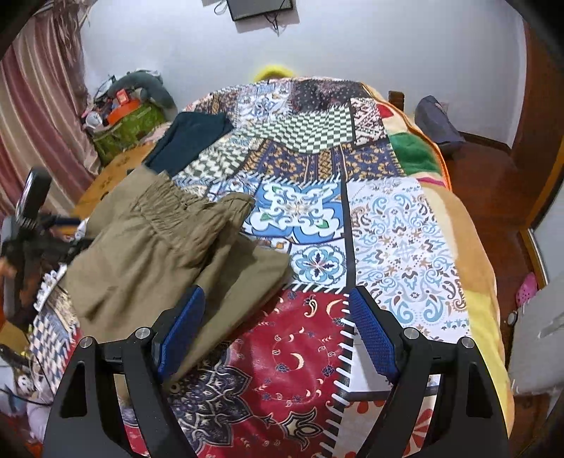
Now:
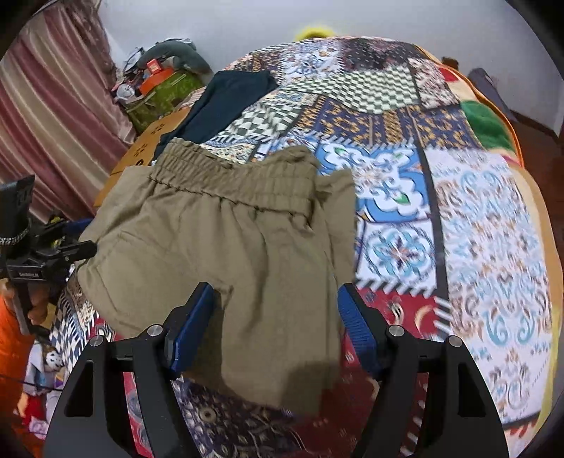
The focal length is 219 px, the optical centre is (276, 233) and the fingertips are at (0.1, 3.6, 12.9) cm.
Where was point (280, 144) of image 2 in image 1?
[227, 186]
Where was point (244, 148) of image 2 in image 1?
[199, 189]
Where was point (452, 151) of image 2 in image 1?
[370, 181]
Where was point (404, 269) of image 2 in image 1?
[320, 275]
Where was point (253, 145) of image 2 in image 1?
[206, 186]
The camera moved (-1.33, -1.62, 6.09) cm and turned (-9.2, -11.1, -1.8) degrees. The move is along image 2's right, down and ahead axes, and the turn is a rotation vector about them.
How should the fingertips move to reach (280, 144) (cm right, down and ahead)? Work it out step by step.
Same point in image 1: (227, 186)
Lens distortion: small
Without the rotation = (227, 186) rotated by (9.2, 11.1, 1.8) degrees = (271, 148)
Shift in x = 271 - 280 = -9 px, too small to triangulate
Depth ~ 25.8 cm
Right of the camera ~ 0.5 cm
Down from the camera ~ -11.1 cm
Offset = (right, down, depth) - fingertips = (0.5, -11.1, 25.8) - (0.1, 3.6, 12.9) = (0.4, -14.7, 12.9) cm
Between the fingers? no
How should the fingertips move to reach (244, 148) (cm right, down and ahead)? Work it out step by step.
Same point in image 1: (199, 189)
Lens distortion: small
Without the rotation = (199, 189) rotated by (9.2, 11.1, 1.8) degrees = (244, 152)
Shift in y = 152 - 148 = 4 px, too small to triangulate
Depth ~ 27.1 cm
Right of the camera ~ -4.2 cm
Down from the camera ~ -11.2 cm
Offset = (right, down, depth) - fingertips = (-4.2, -11.2, 27.1) - (0.1, 3.6, 12.9) = (-4.3, -14.8, 14.2) cm
Between the fingers? no
